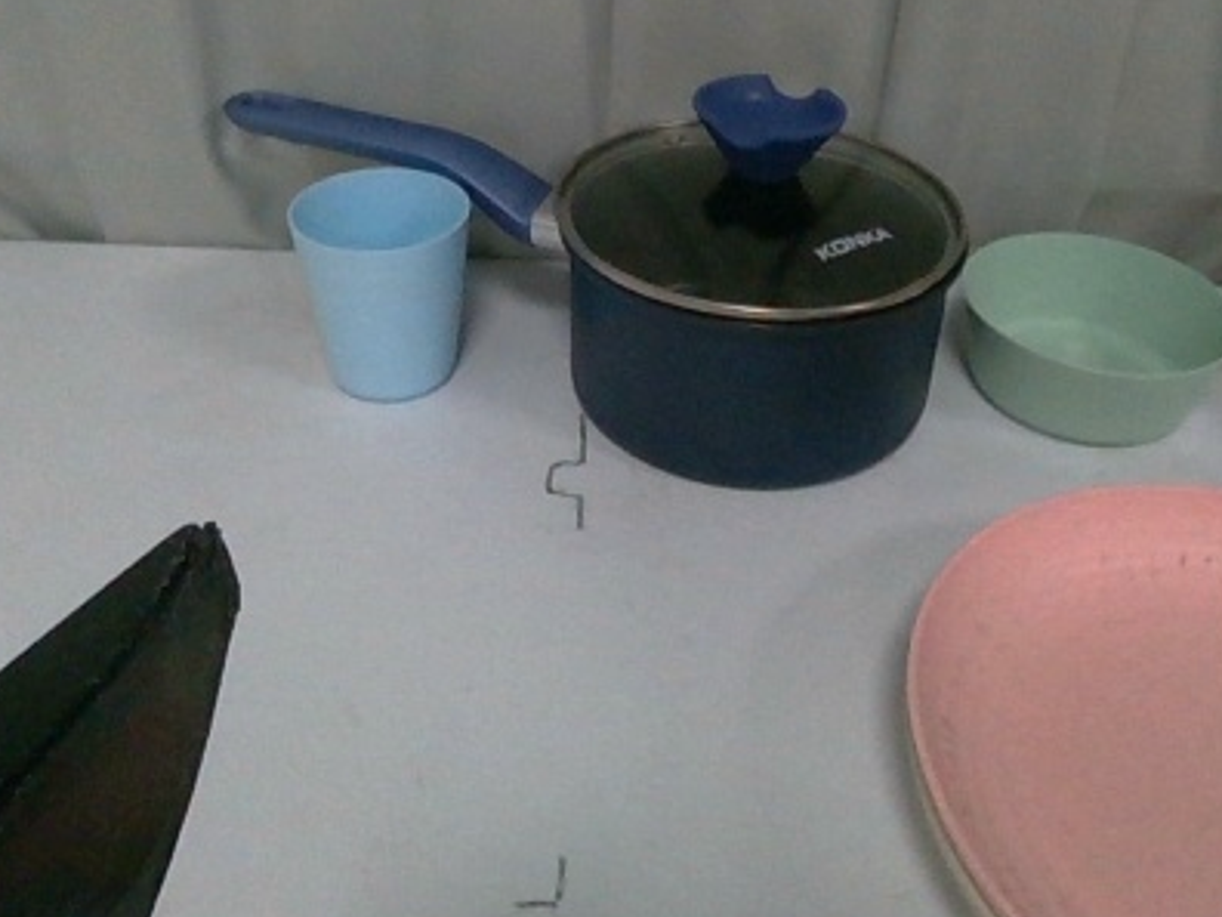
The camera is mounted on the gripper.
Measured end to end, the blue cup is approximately 4.1 in.
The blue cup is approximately 2.5 in in width.
